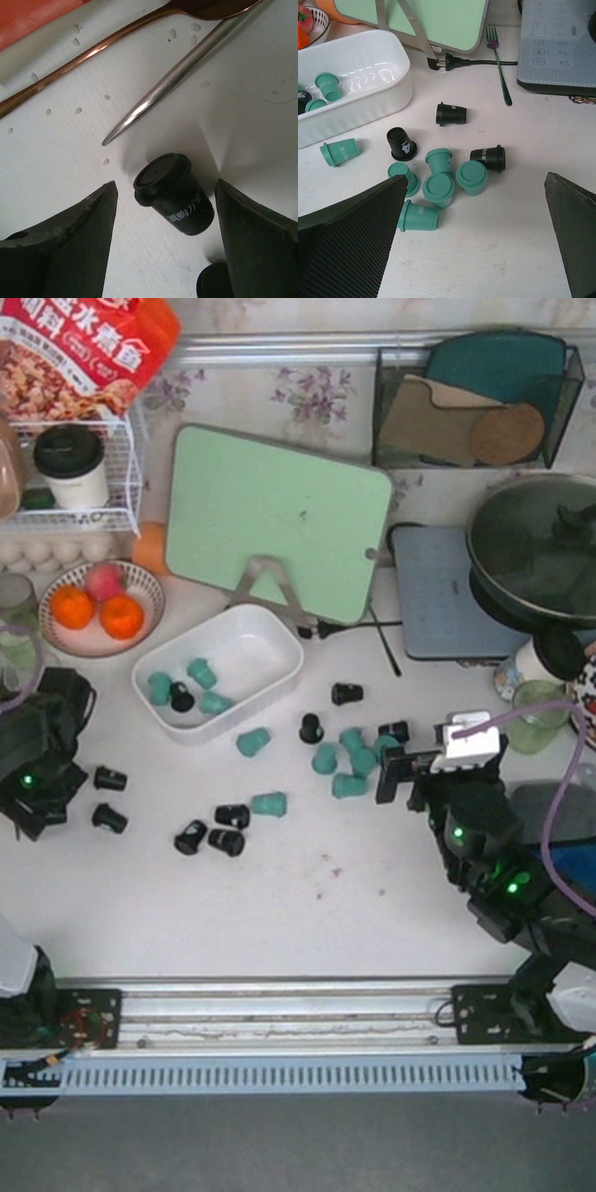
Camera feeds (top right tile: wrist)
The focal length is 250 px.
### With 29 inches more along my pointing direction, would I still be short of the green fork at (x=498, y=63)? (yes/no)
no

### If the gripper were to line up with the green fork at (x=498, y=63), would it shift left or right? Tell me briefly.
With the gripper as reference, the green fork at (x=498, y=63) sits to the right.

